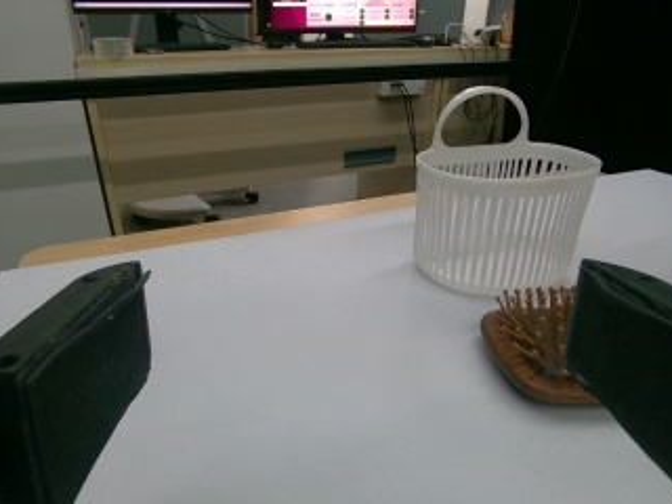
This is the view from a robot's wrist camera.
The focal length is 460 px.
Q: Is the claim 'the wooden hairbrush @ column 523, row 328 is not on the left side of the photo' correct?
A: yes
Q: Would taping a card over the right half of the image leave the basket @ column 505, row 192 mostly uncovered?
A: no
